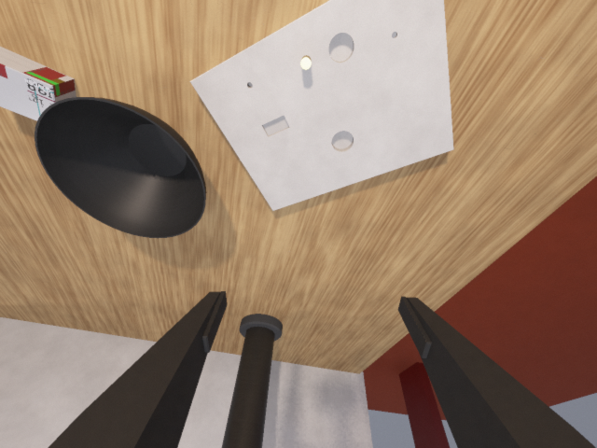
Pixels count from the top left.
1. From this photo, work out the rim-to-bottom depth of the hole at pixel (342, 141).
Approximately 0.3 in.
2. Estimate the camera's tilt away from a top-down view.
Approximately 41 deg.
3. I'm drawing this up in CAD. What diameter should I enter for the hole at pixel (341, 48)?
Approximately 0.8 in.
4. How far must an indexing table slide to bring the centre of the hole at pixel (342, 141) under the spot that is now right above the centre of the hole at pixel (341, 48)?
Approximately 3.1 in.
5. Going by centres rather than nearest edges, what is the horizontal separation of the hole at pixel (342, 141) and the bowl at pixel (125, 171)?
Approximately 8.2 in.
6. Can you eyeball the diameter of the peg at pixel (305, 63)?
Approximately 0.3 in.
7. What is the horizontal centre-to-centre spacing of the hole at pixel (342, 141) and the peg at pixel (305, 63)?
Approximately 3.1 in.
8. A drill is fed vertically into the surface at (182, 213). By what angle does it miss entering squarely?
Approximately 59 deg.
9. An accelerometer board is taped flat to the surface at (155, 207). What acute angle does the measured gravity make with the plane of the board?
Approximately 35 deg.
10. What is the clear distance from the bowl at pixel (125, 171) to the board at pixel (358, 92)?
Approximately 1.4 in.
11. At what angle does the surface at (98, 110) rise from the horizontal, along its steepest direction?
Approximately 57 deg.
